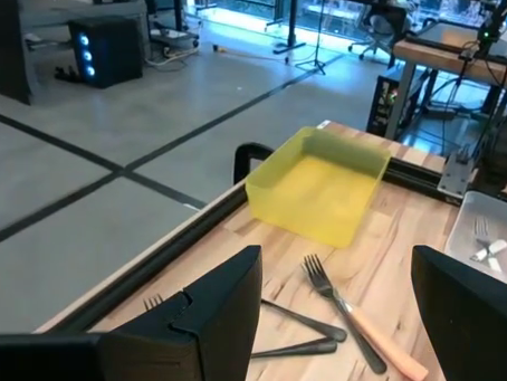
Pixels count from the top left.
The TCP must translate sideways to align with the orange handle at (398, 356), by 0.09 meters to the right.
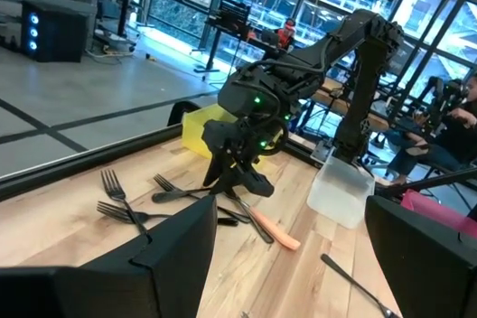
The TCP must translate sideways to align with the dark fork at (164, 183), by 0.18 meters to the left.
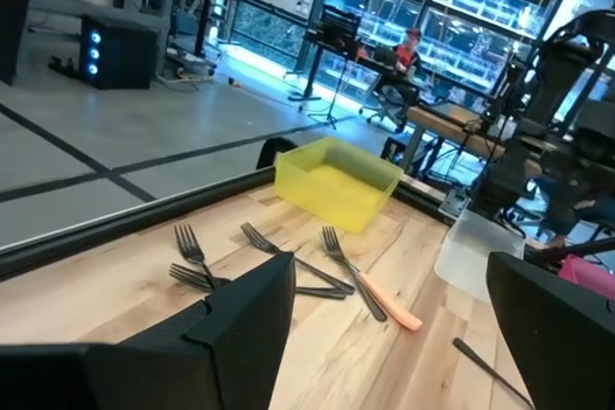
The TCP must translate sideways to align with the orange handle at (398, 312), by 0.04 meters to the right.
